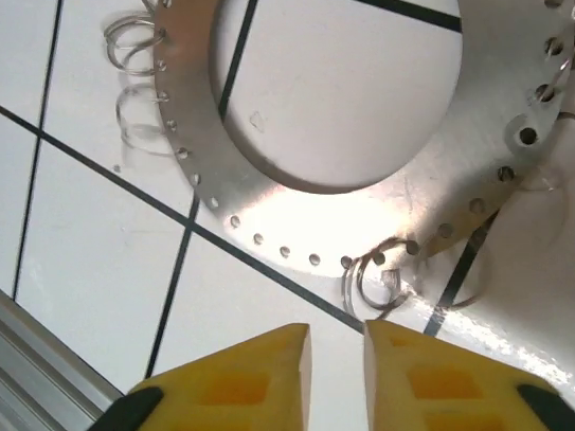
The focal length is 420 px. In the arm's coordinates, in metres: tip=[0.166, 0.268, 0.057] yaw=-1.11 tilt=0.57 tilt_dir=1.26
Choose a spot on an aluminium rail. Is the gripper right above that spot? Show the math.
Aluminium rail: at (32, 381)
Going straight down, the gripper lands at: (397, 284)
Offset right in the picture ~ -0.210 m
Offset up in the picture ~ -0.080 m
Picture right, in the arm's axes = (cos(yaw), sin(yaw)) = (cos(-1.11), sin(-1.11)) = (0.445, -0.896)
Picture up, in the arm's axes = (-sin(yaw), cos(yaw)) = (0.896, 0.445)
Move = offset right * picture right + offset up * picture up = -0.210 * (0.445, -0.896) + (-0.080) * (0.896, 0.445) = (-0.165, 0.153) m
Target = tip + move = (0.166, 0.268) + (-0.165, 0.153) = (0.001, 0.421) m
Distance to move = sqrt((-0.165)**2 + 0.153**2) = 0.225 m
Lined up (within 0.02 m)? 0.225 >= 0.02, so no
